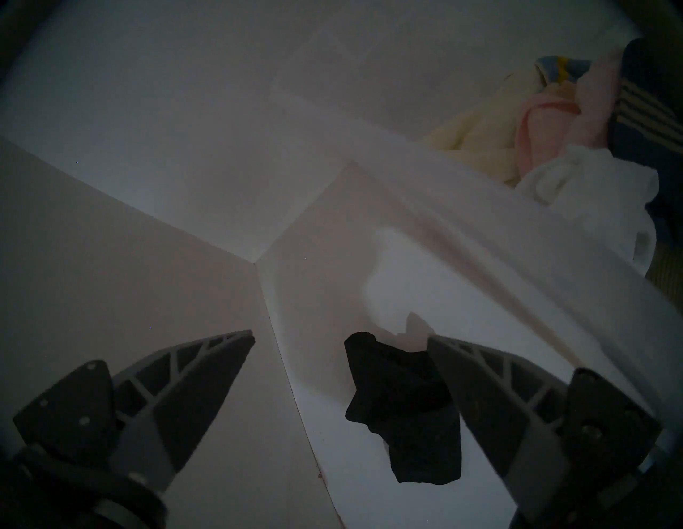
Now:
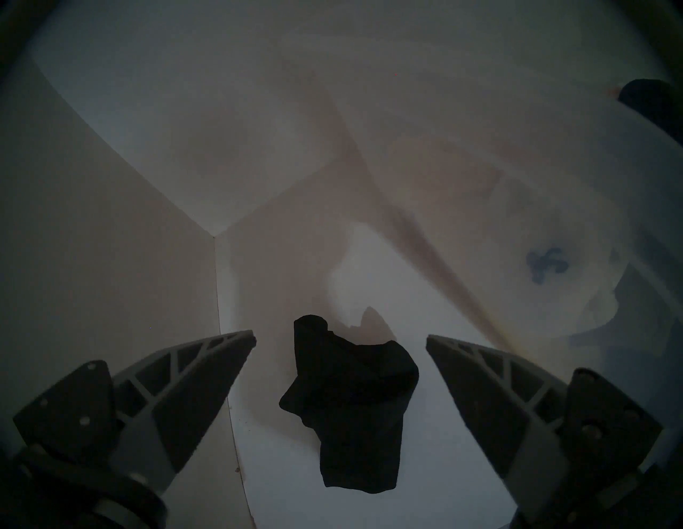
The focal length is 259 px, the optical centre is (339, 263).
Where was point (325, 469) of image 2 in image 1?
[396, 468]
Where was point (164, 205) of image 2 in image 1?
[203, 250]
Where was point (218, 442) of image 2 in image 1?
[299, 455]
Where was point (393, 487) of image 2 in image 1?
[458, 477]
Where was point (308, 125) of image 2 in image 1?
[314, 141]
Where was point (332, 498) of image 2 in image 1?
[406, 492]
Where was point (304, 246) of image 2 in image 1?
[338, 260]
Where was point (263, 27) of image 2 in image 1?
[246, 61]
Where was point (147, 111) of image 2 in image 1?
[163, 172]
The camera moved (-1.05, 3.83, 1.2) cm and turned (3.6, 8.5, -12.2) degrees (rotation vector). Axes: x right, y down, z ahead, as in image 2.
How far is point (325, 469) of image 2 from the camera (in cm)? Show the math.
Same point in image 1: (396, 468)
Lens distortion: too large to triangulate
Depth by eye ≈ 20.5 cm
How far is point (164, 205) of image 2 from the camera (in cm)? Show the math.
Same point in image 1: (203, 250)
Lens distortion: too large to triangulate
Depth by eye ≈ 37.7 cm
